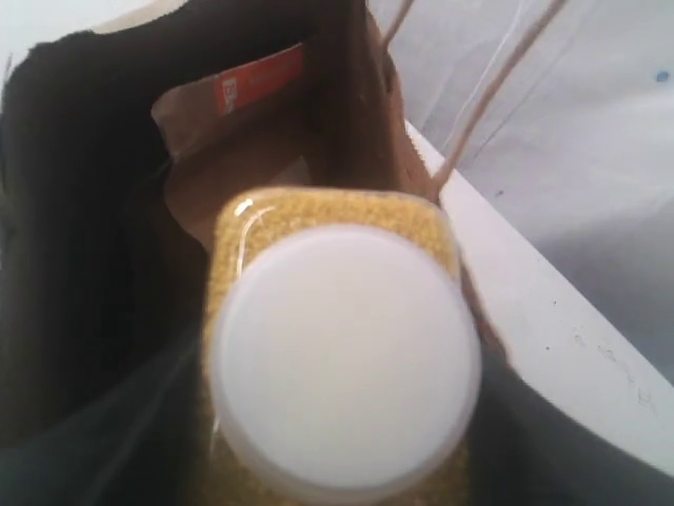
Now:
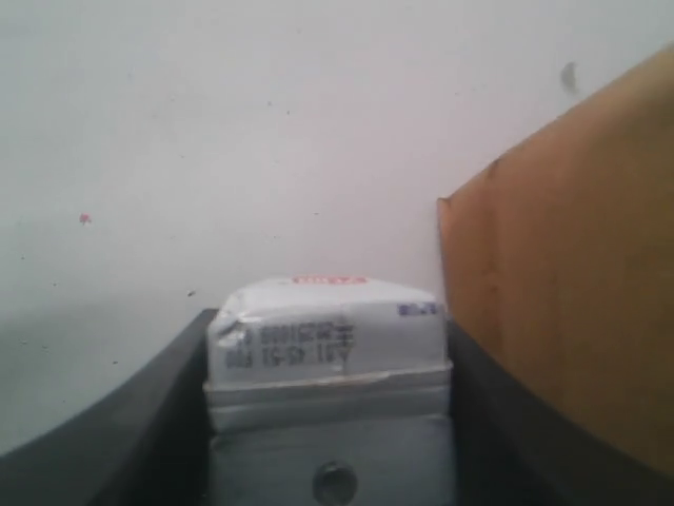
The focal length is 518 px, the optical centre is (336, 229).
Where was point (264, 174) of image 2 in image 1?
out of view
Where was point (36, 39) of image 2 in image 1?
out of view
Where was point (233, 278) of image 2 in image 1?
out of view
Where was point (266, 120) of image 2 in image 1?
out of view
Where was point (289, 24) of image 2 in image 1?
out of view
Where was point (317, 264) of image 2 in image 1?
out of view
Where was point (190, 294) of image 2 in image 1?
out of view
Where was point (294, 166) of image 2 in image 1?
out of view
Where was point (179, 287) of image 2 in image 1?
out of view
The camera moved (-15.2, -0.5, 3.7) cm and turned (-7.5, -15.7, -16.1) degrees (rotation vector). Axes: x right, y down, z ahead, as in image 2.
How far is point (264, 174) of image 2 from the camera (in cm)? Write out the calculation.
In image 1: out of view, so can't triangulate
Depth by eye ~ 37.0 cm
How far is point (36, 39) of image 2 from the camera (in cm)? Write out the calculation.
In image 1: out of view, so can't triangulate
Depth by eye ~ 39.0 cm
